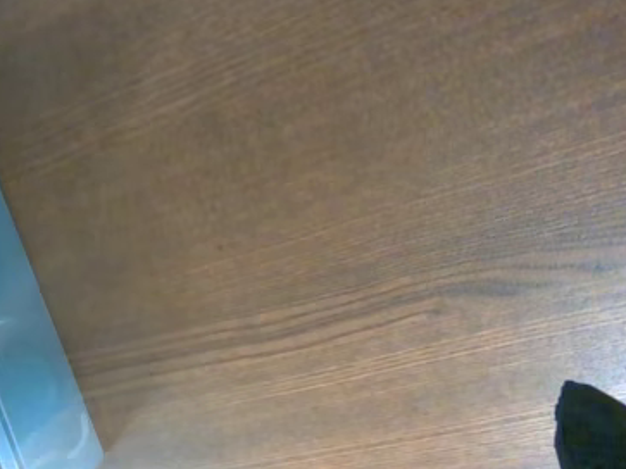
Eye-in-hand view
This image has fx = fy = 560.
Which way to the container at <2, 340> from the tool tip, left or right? That's left.
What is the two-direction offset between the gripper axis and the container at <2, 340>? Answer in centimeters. Move the gripper 16.2 cm to the left and 14.8 cm down.
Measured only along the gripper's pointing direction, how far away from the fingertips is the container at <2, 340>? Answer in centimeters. The container at <2, 340>: 21.6 cm.
